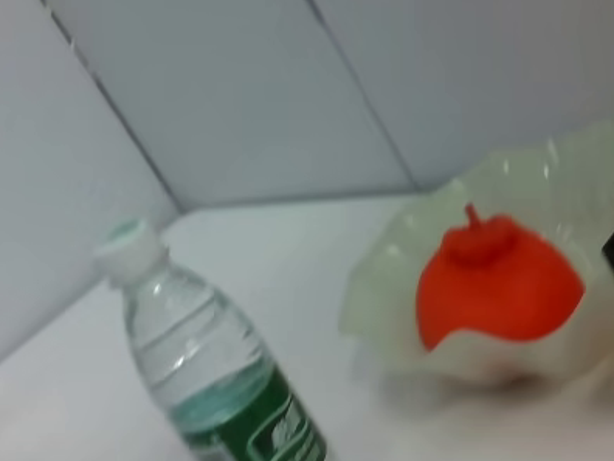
Looking at a transparency of this image from its reverse side, is the bottle at column 210, row 373 to the right or left?
Right
Which side of centre, right or left, is the only one the white cap at column 134, row 250 is absent from?
Right
